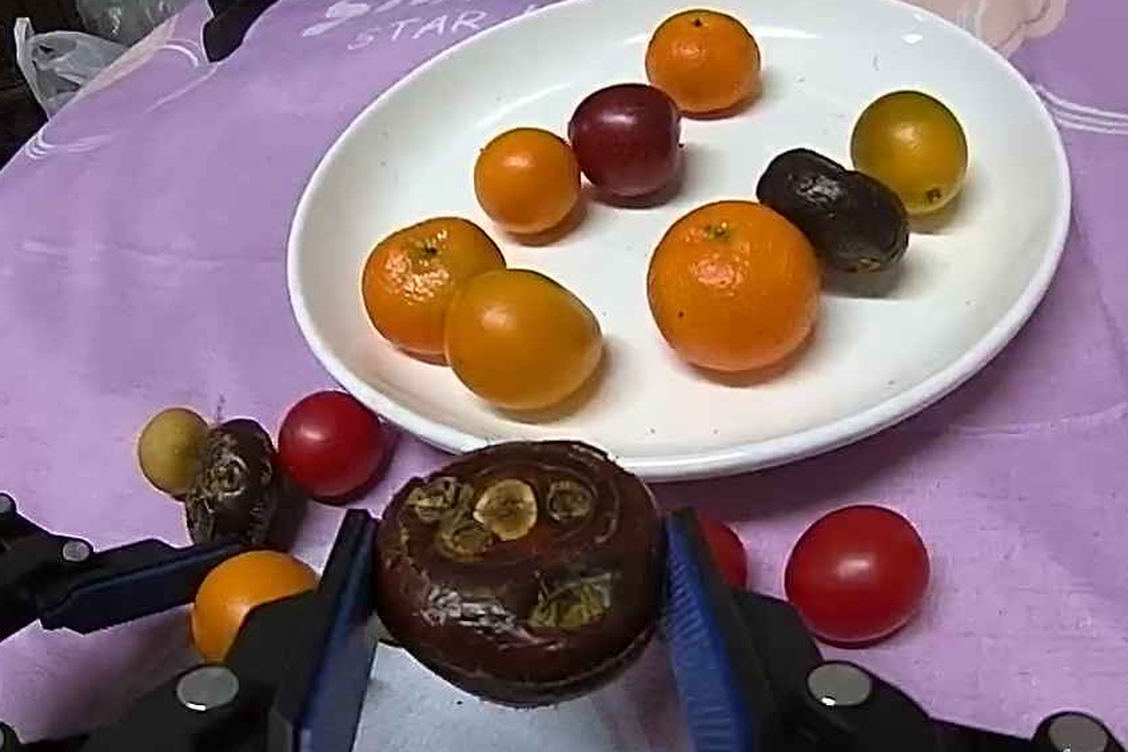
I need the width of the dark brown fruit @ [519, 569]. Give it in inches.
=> 1.5 in
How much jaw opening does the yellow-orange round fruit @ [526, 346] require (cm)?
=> 4.0 cm
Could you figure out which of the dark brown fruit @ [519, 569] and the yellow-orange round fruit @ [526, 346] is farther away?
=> The yellow-orange round fruit
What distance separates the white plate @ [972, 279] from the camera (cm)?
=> 21.4 cm
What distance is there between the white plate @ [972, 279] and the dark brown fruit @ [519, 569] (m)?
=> 0.175 m
